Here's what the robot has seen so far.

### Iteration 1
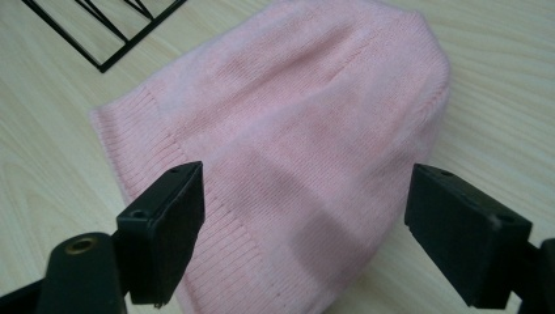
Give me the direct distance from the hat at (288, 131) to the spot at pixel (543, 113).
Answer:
6.1 in.
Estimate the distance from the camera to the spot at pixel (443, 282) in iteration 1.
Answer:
5.8 in.
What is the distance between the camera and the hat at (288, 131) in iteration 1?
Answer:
6.4 in.

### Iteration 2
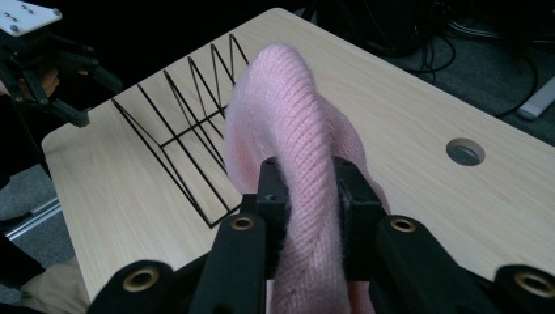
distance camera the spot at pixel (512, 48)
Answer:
58.3 in.
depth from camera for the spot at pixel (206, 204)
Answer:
16.4 in.
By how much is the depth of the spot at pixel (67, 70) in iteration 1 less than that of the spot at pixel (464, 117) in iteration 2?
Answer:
7.3 in.
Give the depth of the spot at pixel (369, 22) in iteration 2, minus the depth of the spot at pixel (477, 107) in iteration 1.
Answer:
53.7 in.

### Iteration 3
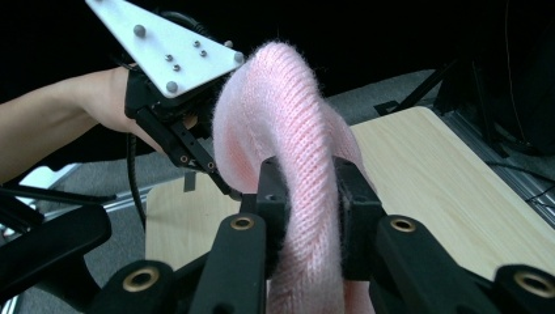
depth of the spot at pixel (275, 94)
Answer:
3.5 in.
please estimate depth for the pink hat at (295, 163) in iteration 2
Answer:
3.2 in.

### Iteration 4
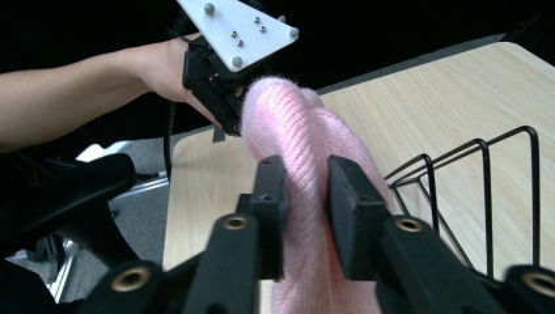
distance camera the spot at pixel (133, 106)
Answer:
47.1 in.
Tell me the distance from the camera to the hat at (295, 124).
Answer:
4.4 in.
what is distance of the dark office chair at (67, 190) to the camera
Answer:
16.4 in.
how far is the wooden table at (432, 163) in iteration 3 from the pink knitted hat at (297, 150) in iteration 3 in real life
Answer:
20.0 in.
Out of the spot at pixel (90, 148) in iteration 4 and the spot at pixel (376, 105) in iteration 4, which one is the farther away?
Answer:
The spot at pixel (90, 148) in iteration 4.
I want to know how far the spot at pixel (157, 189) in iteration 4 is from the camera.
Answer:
52.6 in.
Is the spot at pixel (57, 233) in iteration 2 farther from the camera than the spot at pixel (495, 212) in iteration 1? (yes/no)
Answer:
Yes.
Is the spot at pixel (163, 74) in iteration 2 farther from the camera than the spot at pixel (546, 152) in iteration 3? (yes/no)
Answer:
No.
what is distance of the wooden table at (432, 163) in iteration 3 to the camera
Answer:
20.1 in.
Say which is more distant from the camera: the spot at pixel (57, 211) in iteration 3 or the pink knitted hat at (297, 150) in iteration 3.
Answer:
The spot at pixel (57, 211) in iteration 3.
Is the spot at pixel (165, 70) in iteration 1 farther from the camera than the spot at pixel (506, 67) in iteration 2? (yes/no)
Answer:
No.
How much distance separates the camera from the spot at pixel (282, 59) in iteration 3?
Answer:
3.5 in.
